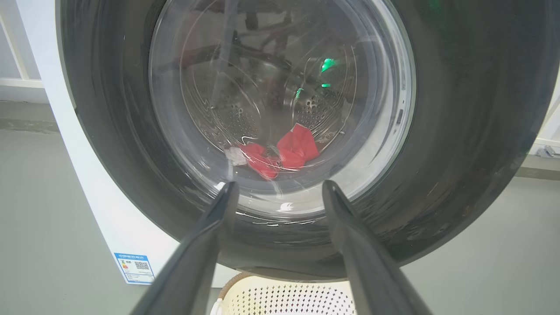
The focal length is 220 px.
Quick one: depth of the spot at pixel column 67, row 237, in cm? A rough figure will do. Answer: The depth is 57 centimetres.
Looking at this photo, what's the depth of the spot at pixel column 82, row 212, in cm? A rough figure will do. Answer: Somewhere near 65 centimetres.
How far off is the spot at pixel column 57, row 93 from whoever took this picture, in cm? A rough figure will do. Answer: Estimated at 27 centimetres.
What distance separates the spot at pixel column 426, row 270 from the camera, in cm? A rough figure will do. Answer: 61 centimetres or so.
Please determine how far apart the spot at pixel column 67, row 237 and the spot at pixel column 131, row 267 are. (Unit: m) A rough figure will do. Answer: Looks like 0.30 metres.
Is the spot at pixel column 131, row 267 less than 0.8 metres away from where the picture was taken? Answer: yes
